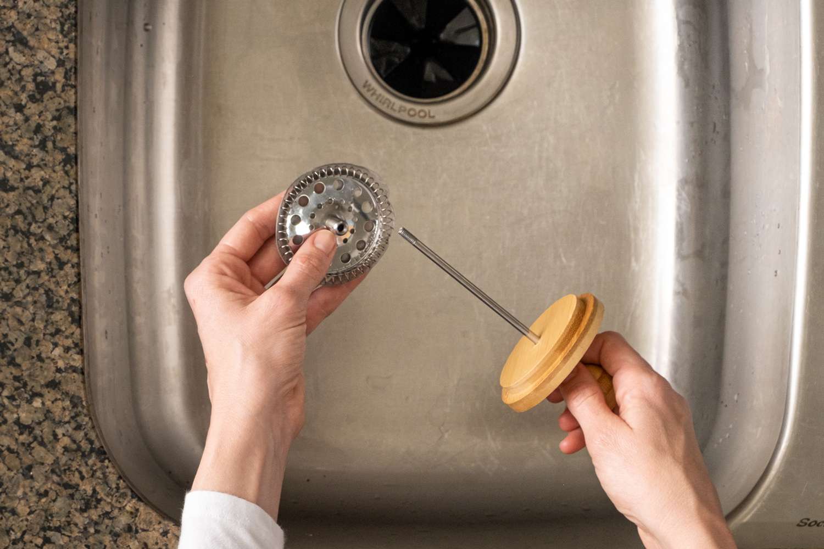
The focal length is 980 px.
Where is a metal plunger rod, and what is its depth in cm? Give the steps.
Position in the image: (469, 285)
Endpoints: (400, 230), (536, 341)
Span in the image = sqrt((536 - 400)^2 + (341 - 230)^2) = 176 px
True span ≈ 13.8 cm
Depth = focal length * true span / span in the image = 980 * 13.8 / 176 = 76.8 cm
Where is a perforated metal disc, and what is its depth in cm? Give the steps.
Position in the image: (339, 215)
Endpoints: (284, 194), (388, 240)
Span in the image = sqrt((388 - 284)^2 + (240 - 194)^2) = 114 px
True span ≈ 8.9 cm
Depth = focal length * true span / span in the image = 980 * 8.9 / 114 = 76.5 cm
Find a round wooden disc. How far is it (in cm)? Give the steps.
Position in the image: (550, 351)
Endpoints: (507, 404), (594, 296)
Span in the image = sqrt((594 - 507)^2 + (404 - 296)^2) = 139 px
True span ≈ 9.8 cm
Depth = focal length * true span / span in the image = 980 * 9.8 / 139 = 69.1 cm
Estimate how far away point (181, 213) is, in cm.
89.2
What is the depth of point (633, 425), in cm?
69.8
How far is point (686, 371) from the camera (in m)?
0.91
